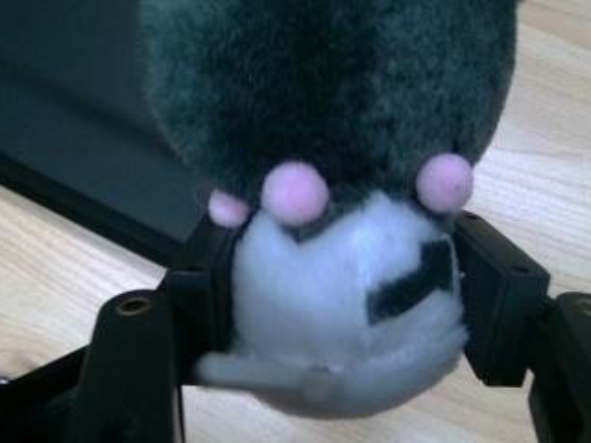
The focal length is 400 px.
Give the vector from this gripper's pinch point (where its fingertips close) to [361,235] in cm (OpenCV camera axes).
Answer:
(0.0, -0.4, -4.2)

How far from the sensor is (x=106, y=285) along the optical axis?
22.2cm

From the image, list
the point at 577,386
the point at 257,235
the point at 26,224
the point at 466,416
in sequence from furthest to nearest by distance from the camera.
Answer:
the point at 26,224 → the point at 466,416 → the point at 257,235 → the point at 577,386

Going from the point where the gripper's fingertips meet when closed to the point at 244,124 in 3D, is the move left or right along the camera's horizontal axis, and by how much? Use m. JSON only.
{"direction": "left", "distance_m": 0.020}

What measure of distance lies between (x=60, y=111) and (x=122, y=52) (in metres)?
0.050

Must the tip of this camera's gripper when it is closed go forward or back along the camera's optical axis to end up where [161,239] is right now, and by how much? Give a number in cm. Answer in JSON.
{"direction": "forward", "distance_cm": 10.7}

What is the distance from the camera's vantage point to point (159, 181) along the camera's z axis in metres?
0.223

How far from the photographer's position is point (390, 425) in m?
0.193

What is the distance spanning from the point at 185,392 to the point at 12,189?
0.152 m

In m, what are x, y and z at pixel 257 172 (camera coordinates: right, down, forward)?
(-0.007, -0.009, 0.073)

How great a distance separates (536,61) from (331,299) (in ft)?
0.670

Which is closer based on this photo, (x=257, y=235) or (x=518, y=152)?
(x=257, y=235)

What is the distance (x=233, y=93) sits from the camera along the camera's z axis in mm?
67

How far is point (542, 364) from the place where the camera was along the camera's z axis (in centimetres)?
6.8

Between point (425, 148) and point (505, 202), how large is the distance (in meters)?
0.152

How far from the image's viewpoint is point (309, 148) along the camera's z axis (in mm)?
69

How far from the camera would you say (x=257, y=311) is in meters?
0.076

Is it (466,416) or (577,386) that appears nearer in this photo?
(577,386)

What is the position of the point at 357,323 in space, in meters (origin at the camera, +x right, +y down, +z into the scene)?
(0.011, 0.018, 0.068)

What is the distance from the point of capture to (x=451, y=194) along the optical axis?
0.070 metres

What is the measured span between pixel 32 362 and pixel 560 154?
0.300 meters

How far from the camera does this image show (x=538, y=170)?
197 millimetres

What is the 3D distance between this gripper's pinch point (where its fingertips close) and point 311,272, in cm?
4.2

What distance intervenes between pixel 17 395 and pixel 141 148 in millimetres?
183

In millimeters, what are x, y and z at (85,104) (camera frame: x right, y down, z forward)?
(-121, -68, 233)

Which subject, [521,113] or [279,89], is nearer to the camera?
[279,89]

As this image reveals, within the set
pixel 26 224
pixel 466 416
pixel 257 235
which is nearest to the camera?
pixel 257 235
